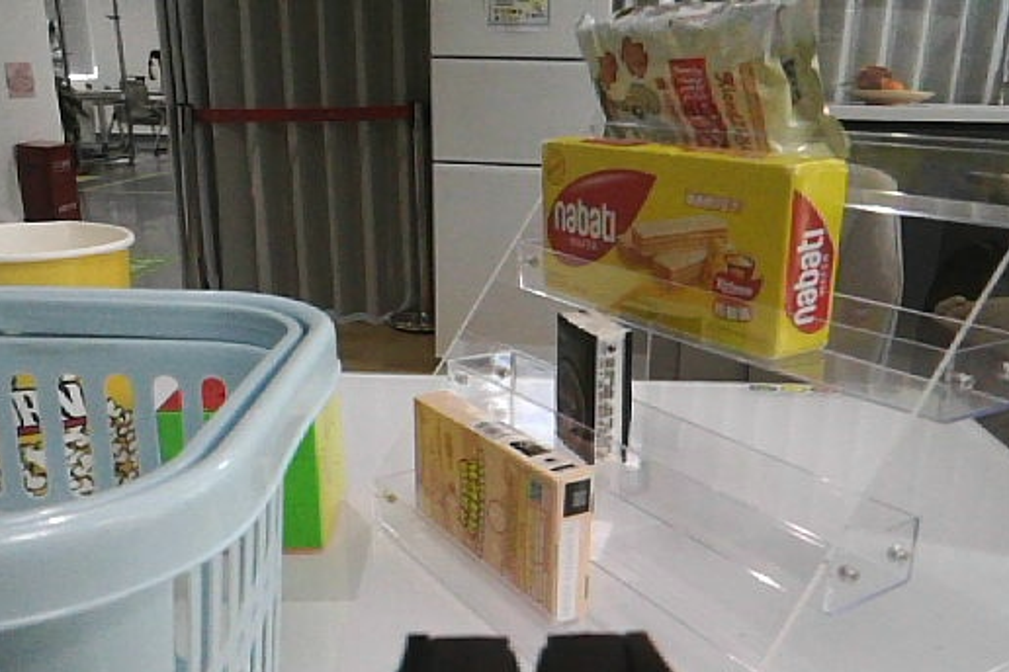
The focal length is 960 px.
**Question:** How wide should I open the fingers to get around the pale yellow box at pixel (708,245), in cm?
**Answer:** 9.1

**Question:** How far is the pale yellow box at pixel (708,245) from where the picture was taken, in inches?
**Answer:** 18.8

